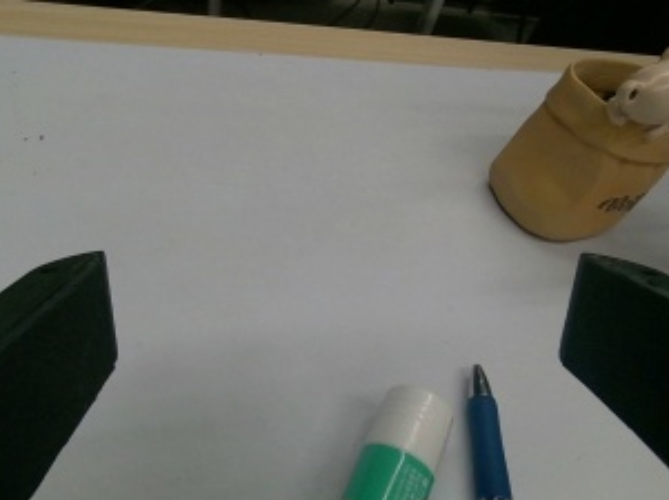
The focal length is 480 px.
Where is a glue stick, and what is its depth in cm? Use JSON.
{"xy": [387, 494], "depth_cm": 14.7}
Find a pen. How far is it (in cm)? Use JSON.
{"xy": [492, 476], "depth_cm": 17.2}
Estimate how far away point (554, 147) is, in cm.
25.1
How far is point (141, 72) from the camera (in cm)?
30.3
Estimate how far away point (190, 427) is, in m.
0.170
